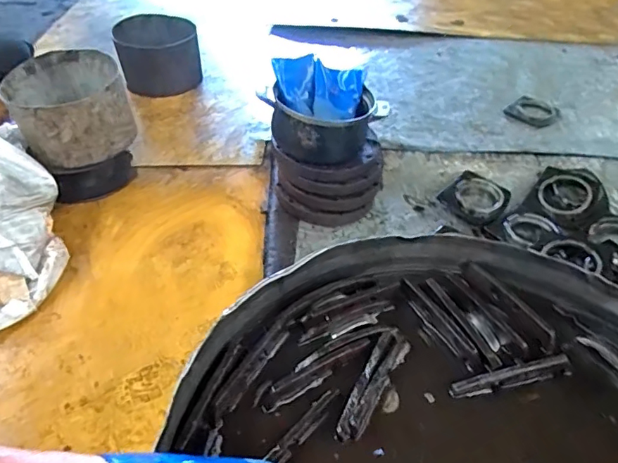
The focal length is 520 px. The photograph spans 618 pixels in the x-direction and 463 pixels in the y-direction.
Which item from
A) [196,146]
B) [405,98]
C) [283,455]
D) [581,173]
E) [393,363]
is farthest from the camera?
[405,98]

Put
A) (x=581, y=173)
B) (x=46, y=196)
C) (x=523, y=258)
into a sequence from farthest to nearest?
1. (x=581, y=173)
2. (x=46, y=196)
3. (x=523, y=258)

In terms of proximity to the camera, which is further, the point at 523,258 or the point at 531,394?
the point at 523,258

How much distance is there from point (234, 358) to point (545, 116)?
4.790ft

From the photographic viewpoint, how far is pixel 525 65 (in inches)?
73.20

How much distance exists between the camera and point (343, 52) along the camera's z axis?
6.478 ft

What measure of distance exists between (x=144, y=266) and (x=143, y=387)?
31.7cm

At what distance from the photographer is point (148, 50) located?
5.317 feet

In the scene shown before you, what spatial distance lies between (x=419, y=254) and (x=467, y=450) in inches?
10.19

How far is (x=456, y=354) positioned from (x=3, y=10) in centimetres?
233.8

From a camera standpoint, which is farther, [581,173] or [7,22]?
[7,22]

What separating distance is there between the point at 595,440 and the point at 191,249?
927mm

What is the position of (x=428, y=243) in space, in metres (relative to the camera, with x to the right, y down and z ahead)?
(0.159, 0.016, 0.687)

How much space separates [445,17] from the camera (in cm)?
227.9

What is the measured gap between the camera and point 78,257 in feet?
3.84

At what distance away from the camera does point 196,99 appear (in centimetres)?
168.5

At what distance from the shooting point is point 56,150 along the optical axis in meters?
1.22

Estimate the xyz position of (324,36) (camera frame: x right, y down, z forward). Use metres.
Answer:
(0.059, -0.765, 2.029)

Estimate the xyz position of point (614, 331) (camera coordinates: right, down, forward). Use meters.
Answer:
(0.360, 0.117, 0.609)

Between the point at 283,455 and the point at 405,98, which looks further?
the point at 405,98

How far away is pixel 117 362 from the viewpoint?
39.45 inches

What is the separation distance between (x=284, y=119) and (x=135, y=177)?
52.8cm

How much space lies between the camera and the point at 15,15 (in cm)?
213.0
